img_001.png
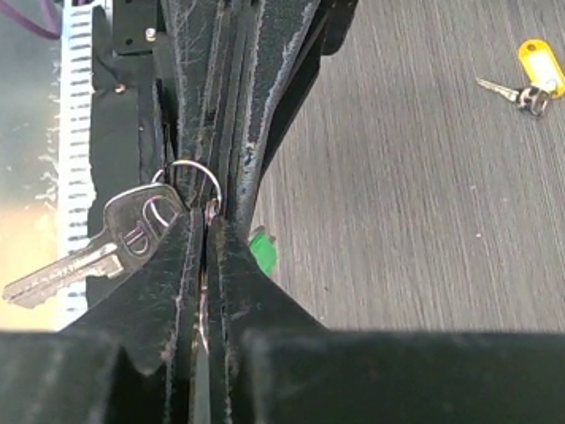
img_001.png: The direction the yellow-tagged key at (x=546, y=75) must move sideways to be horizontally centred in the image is left.
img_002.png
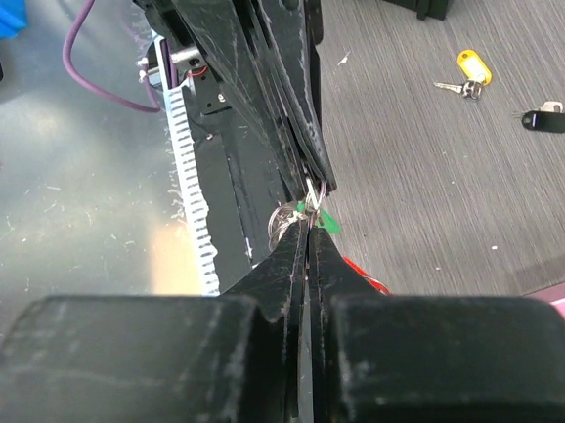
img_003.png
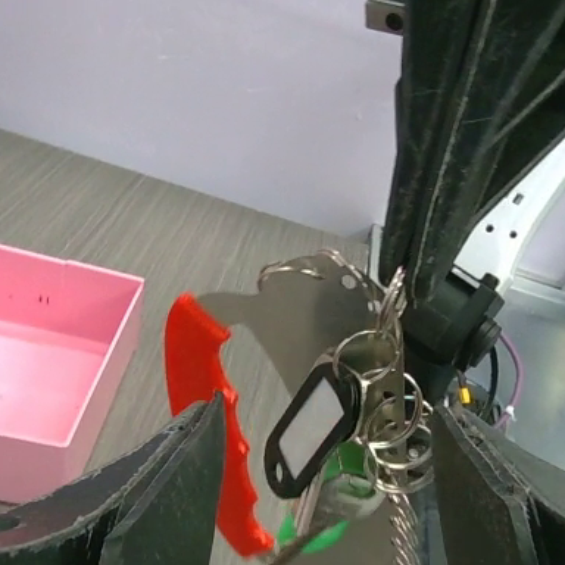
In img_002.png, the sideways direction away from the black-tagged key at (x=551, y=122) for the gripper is left.
